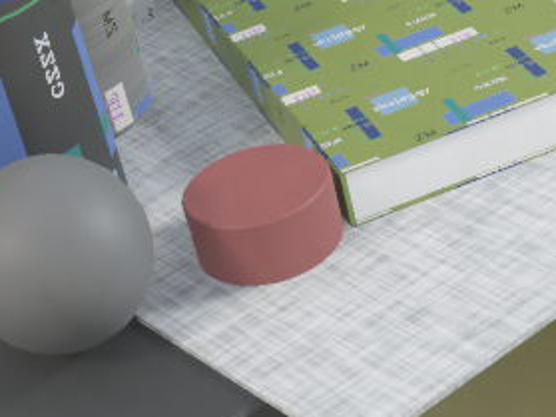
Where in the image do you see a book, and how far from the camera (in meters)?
(453, 18), 0.702 meters

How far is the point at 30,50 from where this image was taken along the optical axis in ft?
2.047

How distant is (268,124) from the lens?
28.07 inches

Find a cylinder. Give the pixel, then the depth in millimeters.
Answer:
(264, 214), 610 millimeters

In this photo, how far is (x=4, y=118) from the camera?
63.0 cm

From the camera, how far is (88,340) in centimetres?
58.8

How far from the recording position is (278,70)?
2.293ft
